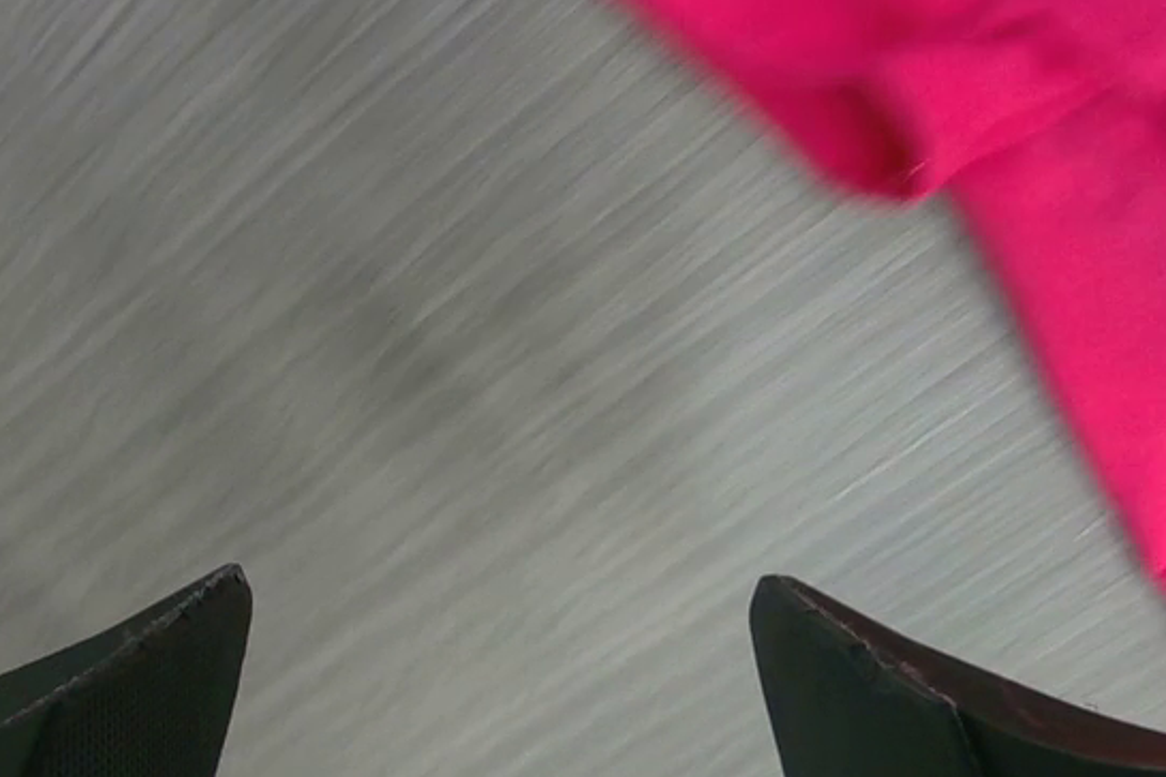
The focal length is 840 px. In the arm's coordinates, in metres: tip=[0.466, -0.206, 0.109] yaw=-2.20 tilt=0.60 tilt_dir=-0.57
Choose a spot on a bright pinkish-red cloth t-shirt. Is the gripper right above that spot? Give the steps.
Bright pinkish-red cloth t-shirt: pixel (1034, 88)
Where the gripper would land: (521, 458)
Offset right in the picture: about 0.118 m
Offset up in the picture: about 0.093 m
Picture right, in the arm's axes = (cos(yaw), sin(yaw)) = (cos(-2.20), sin(-2.20)) = (-0.589, -0.808)
Picture up, in the arm's axes = (-sin(yaw), cos(yaw)) = (0.808, -0.589)
Move = offset right * picture right + offset up * picture up = 0.118 * (-0.589, -0.808) + 0.093 * (0.808, -0.589) = (0.006, -0.150) m
New position = tip + move = (0.466, -0.206) + (0.006, -0.150) = (0.472, -0.356) m
Length of the move = sqrt(0.006^2 + (-0.150)^2) = 0.150 m
Lined up (within 0.02 m)? 0.150 >= 0.02, so no
